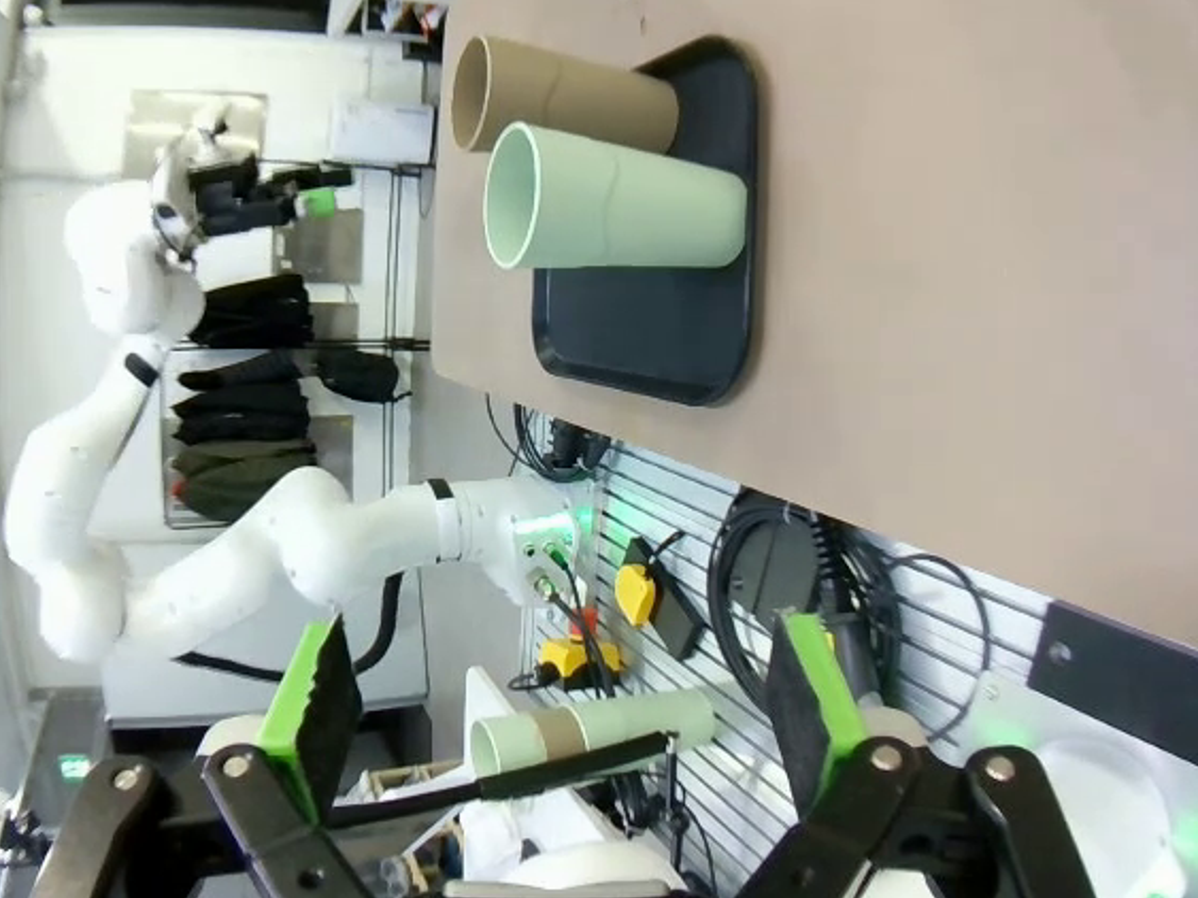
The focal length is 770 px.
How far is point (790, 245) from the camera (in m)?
0.454
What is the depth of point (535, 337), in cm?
77.6
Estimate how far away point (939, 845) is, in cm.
8.7
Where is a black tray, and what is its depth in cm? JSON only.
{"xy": [662, 333], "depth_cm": 58.8}
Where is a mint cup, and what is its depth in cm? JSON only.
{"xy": [573, 203], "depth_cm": 42.0}
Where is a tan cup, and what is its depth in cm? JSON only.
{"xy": [507, 81], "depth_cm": 48.1}
